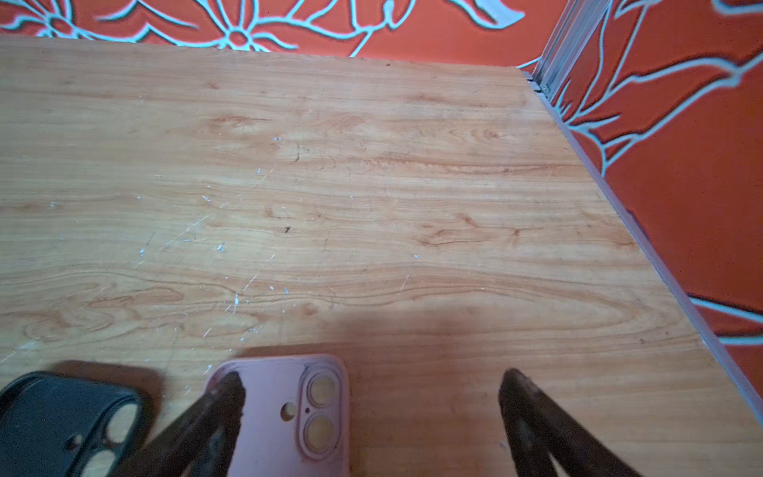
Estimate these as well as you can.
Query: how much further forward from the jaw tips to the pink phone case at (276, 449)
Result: 9 millimeters
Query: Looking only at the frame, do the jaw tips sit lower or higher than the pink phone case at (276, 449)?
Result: higher
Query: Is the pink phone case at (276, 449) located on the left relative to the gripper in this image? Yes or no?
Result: yes
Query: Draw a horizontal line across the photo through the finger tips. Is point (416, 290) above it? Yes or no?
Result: yes
